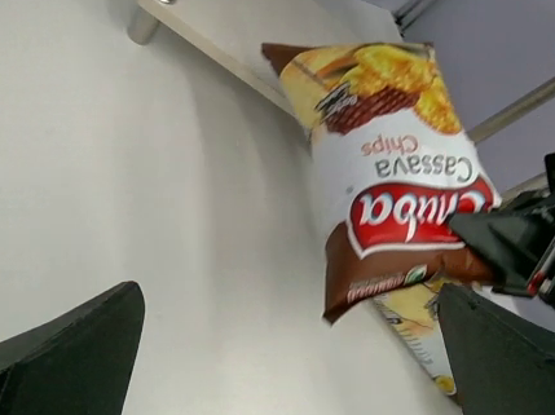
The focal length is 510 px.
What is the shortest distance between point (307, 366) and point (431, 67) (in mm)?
304

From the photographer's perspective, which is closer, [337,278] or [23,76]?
[337,278]

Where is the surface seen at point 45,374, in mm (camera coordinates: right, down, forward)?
(-42, 31, 92)

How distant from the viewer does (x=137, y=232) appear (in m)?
0.46

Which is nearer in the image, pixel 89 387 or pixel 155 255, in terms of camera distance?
pixel 89 387

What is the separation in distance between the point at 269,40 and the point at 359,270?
13.12 inches

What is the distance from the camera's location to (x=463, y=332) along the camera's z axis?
0.13 m

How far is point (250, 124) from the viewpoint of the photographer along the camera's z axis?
0.60 m

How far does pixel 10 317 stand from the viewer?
0.37 m

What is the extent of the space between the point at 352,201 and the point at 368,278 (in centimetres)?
6.1

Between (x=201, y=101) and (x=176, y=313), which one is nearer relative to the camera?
(x=176, y=313)

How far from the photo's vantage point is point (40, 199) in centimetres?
42.1

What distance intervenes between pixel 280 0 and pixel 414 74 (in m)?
0.28

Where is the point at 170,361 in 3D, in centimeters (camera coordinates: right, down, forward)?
(-9.0, 12.9, 42.0)

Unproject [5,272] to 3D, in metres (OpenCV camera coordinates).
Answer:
(-0.203, 0.049, 0.381)

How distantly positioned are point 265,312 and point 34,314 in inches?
8.18

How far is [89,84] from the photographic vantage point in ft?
1.64

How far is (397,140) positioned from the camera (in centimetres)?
39.3

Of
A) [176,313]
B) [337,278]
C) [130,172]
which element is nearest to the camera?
[337,278]

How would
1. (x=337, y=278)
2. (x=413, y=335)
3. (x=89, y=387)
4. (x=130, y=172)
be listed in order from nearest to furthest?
(x=89, y=387), (x=337, y=278), (x=130, y=172), (x=413, y=335)

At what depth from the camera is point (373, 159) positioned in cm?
38.8

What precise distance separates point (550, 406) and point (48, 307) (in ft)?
1.24

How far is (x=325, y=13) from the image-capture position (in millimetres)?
683
